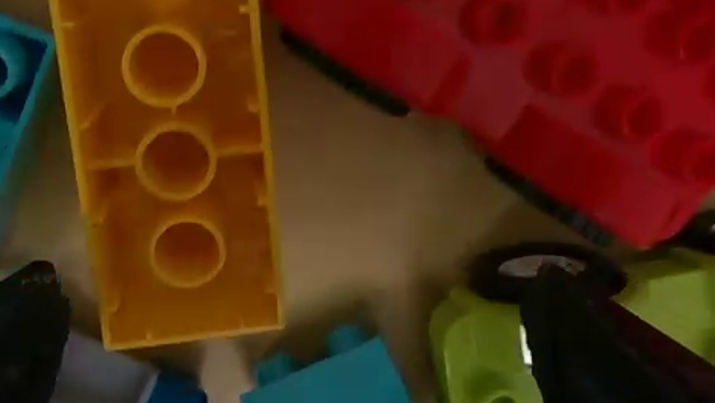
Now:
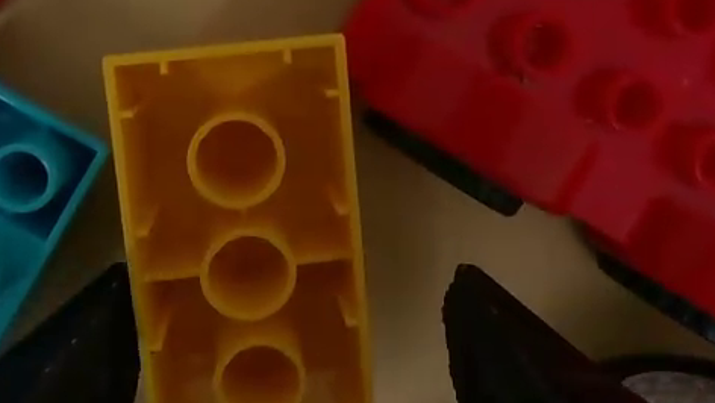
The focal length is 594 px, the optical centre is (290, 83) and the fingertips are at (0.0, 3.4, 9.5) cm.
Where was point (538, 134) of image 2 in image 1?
[420, 46]
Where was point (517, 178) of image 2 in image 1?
[398, 84]
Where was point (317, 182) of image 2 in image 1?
[235, 88]
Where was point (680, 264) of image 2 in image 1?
[539, 160]
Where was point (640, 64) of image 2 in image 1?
out of view
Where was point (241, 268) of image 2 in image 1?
[173, 158]
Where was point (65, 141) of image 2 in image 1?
[20, 38]
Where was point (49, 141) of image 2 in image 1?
[6, 38]
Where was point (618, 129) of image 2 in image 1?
[491, 44]
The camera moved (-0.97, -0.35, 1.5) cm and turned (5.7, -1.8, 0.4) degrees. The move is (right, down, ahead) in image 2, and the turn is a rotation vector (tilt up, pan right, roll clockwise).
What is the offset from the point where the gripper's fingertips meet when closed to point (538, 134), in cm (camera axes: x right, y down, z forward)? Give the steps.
Match in image 1: (420, 46)
Lens distortion: small
Corrected for the turn = (420, 46) rotated by (-5.7, 1.8, -0.4) degrees = (439, 104)
Disparity in x = 439 - 538 = -99 px
Pixels from centre = 439 - 290 = 149 px
Depth = (focal length * move right - pixels from centre * move ahead) / disparity = (594 * (-0.97) - 149 * 1.5) / (-99) = (-576.18 - 223.5) / (-99) = -799.68 / (-99) = 8.1 cm
Right of the camera = (x - centre x) * depth / focal length = (538 - 290) * 8.1 / 594 = 3.4 cm
Down from the camera = (y - centre y) * depth / focal length = (134 - 83) * 8.1 / 594 = 0.7 cm
Offset = (right, down, depth) - fingertips = (3.4, 0.7, 8.1) - (0.0, 3.4, 9.5) = (3.4, -2.7, -1.4) cm
Between the fingers? no
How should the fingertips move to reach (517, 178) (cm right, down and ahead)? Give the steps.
Match in image 1: (398, 84)
Lens distortion: small
Corrected for the turn = (398, 84) rotated by (-5.7, 1.8, -0.4) degrees = (418, 143)
Disparity in x = 418 - 517 = -99 px
Pixels from centre = 418 - 290 = 128 px
Depth = (focal length * move right - pixels from centre * move ahead) / disparity = (594 * (-0.97) - 128 * 1.5) / (-99) = (-576.18 - 192) / (-99) = -768.18 / (-99) = 7.8 cm
Right of the camera = (x - centre x) * depth / focal length = (517 - 290) * 7.8 / 594 = 3.0 cm
Down from the camera = (y - centre y) * depth / focal length = (178 - 83) * 7.8 / 594 = 1.2 cm
Offset = (right, down, depth) - fingertips = (3.0, 1.2, 7.8) - (0.0, 3.4, 9.5) = (3.0, -2.2, -1.7) cm
Between the fingers? no
